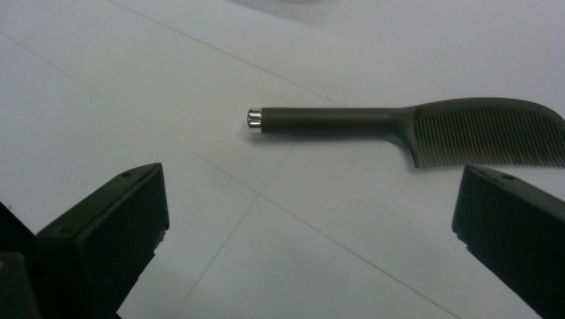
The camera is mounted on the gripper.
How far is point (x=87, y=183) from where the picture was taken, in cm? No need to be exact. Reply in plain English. From the viewpoint of this photo, point (x=87, y=183) is 22 cm away.
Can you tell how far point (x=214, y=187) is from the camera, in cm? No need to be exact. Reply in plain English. The camera is separated from point (x=214, y=187) by 21 cm.
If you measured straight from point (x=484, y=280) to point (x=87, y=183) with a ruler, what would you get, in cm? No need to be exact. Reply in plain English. From point (x=484, y=280) to point (x=87, y=183) it is 27 cm.
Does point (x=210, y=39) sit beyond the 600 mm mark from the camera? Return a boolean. false
